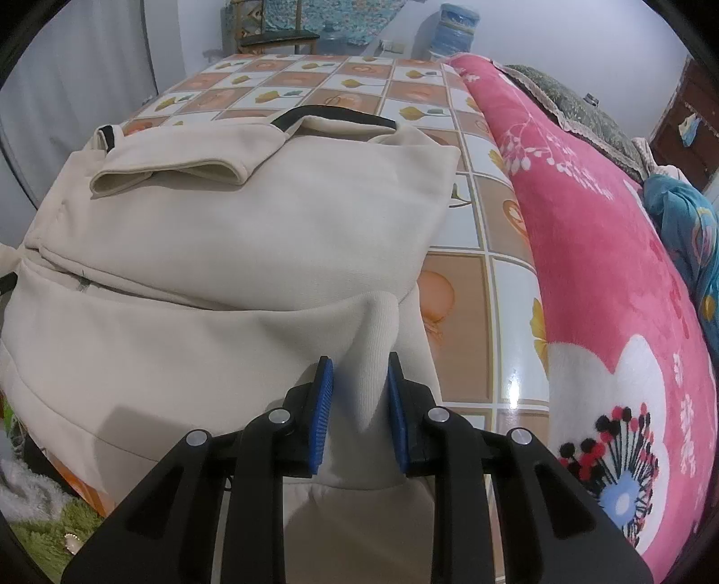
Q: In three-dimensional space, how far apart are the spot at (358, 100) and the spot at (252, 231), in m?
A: 0.288m
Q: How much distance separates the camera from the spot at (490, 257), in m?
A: 0.166m
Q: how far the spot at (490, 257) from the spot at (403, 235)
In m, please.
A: 0.062m
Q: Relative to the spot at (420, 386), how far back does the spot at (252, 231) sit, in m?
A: 0.048m
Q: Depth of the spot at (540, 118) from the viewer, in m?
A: 0.322m
